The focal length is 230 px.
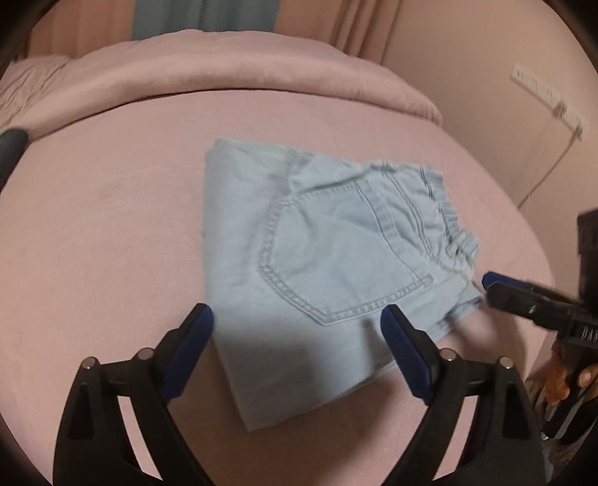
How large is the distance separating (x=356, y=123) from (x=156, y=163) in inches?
13.54

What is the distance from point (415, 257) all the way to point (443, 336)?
73 millimetres

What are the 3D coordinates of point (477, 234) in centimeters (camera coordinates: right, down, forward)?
(25.3, -1.8, 25.0)

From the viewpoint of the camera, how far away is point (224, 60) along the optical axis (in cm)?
32.9

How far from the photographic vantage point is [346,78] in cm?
43.2

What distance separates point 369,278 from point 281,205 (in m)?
0.082

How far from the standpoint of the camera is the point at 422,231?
0.181m

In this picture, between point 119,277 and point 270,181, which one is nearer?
point 119,277

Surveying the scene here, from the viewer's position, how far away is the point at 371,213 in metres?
0.178

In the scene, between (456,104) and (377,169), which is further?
(456,104)

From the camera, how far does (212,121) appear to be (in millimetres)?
273

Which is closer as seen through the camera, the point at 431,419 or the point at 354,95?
the point at 431,419

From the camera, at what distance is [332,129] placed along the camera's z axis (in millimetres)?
325

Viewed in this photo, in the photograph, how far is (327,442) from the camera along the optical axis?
0.100 m

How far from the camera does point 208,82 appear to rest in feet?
1.105

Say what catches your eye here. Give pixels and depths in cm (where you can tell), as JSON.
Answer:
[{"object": "pink bed sheet", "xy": [93, 243]}, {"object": "rolled pink duvet", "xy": [224, 64], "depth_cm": 32.9}, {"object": "white power strip", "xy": [542, 94]}]

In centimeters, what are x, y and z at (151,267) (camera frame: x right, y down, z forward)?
(-10.3, 1.5, 13.7)

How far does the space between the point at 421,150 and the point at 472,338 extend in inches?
14.22
